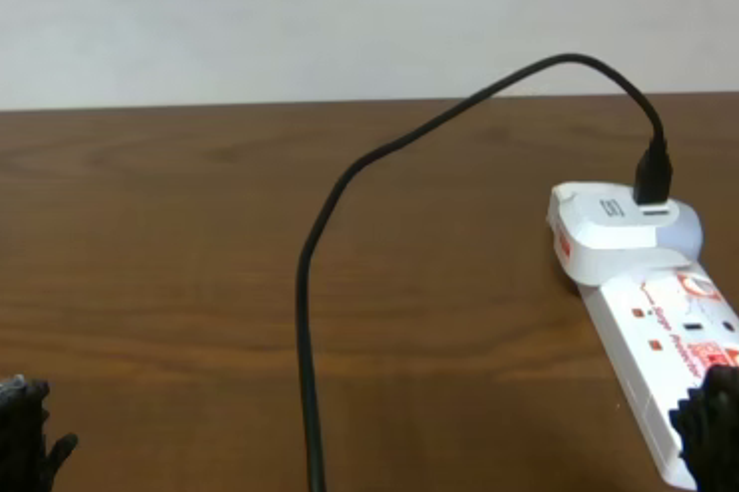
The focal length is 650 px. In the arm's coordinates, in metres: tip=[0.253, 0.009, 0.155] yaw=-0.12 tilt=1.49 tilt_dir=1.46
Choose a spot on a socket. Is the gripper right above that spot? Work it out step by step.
Socket: at (658, 313)
Spot straight below the gripper: below the image
Error right in the image ≈ 0.139 m
Error up in the image ≈ 0.180 m
Image right, in the arm's axes = (cos(yaw), sin(yaw)) = (cos(-0.12), sin(-0.12)) = (0.993, -0.120)
Image up, in the arm's axes = (-sin(yaw), cos(yaw)) = (0.120, 0.993)
Move = error right × image right + error up × image up = 0.139 × (0.993, -0.120) + 0.180 × (0.120, 0.993) = (0.160, 0.162) m
New position = tip + move = (0.253, 0.009) + (0.160, 0.162) = (0.413, 0.171) m
Length of the move = √(0.160² + 0.162²) = 0.228 m
Lined up (within 0.02 m)? 0.228 ≥ 0.02, so no
